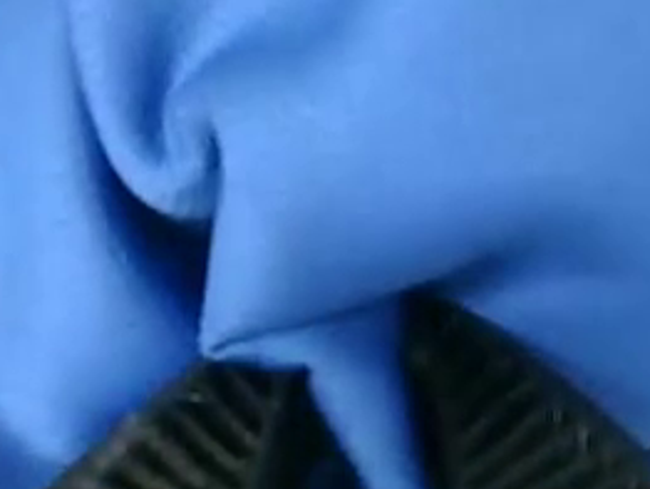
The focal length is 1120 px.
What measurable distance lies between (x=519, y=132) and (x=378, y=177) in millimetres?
15

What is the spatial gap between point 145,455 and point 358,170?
33 millimetres

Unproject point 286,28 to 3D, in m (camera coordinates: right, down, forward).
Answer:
(-0.004, -0.021, 0.109)

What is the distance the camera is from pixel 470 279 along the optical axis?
0.119 m

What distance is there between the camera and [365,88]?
0.107 meters

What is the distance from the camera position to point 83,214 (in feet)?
0.391

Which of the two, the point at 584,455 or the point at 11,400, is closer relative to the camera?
the point at 584,455

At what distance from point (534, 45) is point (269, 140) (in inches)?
1.07

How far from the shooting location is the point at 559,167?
11.0 centimetres

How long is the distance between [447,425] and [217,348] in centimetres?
2.6

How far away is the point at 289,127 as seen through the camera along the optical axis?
0.354 feet

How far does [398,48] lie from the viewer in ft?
0.351

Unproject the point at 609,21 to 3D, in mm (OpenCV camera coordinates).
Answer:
(27, -22, 106)

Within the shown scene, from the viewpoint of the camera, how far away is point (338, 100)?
10.8cm

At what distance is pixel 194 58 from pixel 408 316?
0.116ft

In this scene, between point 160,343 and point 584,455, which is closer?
point 584,455

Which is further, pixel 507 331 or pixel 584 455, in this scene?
pixel 507 331

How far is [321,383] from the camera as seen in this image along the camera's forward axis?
0.116 m

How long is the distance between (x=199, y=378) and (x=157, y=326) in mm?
11

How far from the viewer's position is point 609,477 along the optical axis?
0.098 meters

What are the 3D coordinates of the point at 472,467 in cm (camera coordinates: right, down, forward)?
(1.3, 2.0, 10.2)
